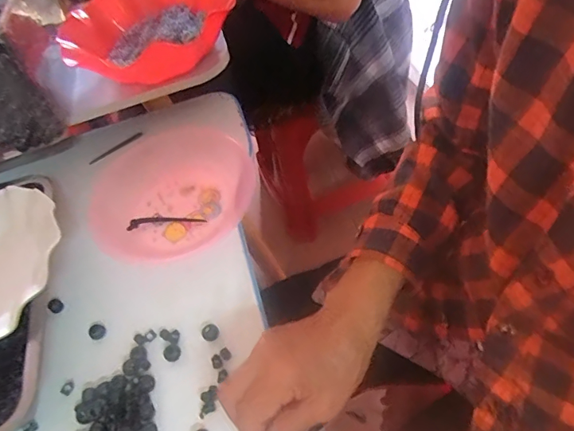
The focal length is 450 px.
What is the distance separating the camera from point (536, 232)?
283 mm

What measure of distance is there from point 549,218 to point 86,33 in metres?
0.631

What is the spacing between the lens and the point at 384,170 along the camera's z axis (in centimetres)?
101.0

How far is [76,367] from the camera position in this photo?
0.444m

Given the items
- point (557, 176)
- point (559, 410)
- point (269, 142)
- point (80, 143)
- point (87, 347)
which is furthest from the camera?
point (269, 142)

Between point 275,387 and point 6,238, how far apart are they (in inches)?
13.78

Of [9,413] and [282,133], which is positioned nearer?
[9,413]

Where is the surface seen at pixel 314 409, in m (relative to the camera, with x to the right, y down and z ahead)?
(0.020, 0.143, 0.334)

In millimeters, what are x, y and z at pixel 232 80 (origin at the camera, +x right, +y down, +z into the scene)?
(-104, -257, 855)

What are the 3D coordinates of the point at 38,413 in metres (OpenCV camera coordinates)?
(-0.229, 0.183, 0.422)

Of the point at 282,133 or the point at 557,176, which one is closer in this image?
the point at 557,176

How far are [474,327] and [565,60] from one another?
0.727ft

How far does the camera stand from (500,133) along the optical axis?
0.280 m

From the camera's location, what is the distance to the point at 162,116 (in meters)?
0.639

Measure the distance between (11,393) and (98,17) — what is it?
49.8 cm

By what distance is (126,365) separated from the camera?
0.427 metres

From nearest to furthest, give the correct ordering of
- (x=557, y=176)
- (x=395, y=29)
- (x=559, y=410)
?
(x=557, y=176) < (x=559, y=410) < (x=395, y=29)

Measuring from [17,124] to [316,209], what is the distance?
73.8 centimetres

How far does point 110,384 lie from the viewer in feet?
1.368

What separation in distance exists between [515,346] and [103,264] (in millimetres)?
418

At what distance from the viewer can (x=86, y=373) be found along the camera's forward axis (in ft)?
1.445

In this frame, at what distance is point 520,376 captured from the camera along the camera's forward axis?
1.079ft
